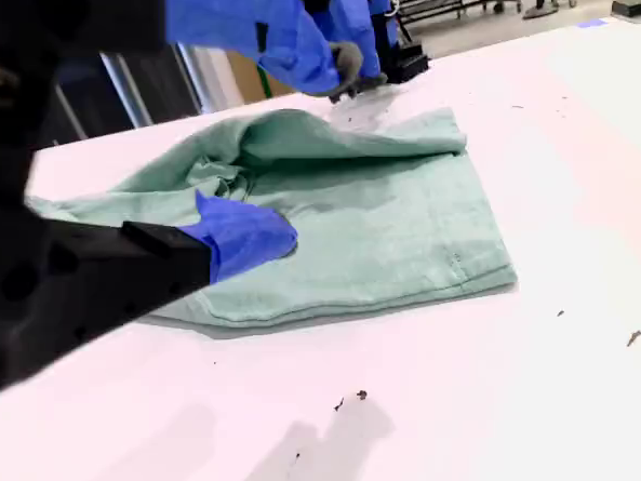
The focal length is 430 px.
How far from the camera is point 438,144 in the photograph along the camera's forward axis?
1.393ft

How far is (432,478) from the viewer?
18.6 centimetres

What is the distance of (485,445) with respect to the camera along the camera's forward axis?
0.192 m

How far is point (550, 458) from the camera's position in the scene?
181 millimetres

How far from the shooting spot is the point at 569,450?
0.182 meters

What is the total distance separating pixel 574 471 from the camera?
17.5 cm

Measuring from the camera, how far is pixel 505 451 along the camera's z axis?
18.8cm

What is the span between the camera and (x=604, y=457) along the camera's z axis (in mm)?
176

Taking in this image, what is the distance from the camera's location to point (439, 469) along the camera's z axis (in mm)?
188

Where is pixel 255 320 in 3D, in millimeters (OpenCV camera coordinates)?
(-45, 56, 295)
